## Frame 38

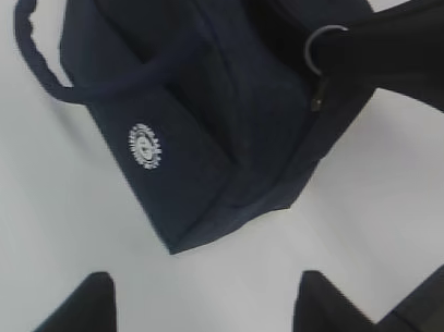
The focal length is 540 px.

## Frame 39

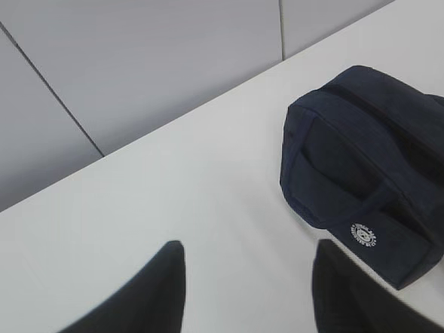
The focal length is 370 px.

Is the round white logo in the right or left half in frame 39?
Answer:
right
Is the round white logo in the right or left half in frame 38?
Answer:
left
